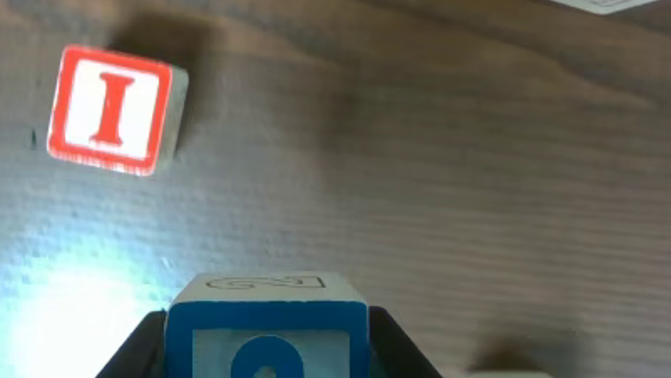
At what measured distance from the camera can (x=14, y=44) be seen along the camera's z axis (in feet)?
0.518

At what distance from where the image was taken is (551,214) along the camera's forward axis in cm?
18.9

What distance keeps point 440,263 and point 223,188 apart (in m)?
0.075

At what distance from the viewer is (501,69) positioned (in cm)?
18.0

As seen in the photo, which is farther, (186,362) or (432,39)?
(432,39)

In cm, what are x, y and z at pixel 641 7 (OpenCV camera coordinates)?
(9.6, -5.8, 18.3)

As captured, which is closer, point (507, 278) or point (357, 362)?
point (357, 362)

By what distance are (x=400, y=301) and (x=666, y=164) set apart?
0.097m

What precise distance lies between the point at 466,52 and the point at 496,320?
0.088 meters

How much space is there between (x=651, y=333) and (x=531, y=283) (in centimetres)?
4.4

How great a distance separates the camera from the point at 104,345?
0.577ft

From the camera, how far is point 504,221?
0.614 feet

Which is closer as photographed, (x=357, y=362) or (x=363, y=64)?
(x=357, y=362)

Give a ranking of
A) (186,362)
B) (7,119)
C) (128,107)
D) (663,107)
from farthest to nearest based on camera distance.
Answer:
(663,107) → (7,119) → (128,107) → (186,362)

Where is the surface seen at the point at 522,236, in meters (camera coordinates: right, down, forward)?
(0.060, 0.015, 0.189)

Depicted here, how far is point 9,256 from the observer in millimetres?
167

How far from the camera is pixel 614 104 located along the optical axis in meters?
0.186

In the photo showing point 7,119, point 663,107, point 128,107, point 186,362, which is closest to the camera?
point 186,362

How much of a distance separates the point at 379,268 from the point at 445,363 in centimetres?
4.0

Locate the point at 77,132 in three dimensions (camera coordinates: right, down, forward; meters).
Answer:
(-0.069, -0.015, 0.136)

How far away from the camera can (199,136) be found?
170mm

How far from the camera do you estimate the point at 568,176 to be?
0.188m
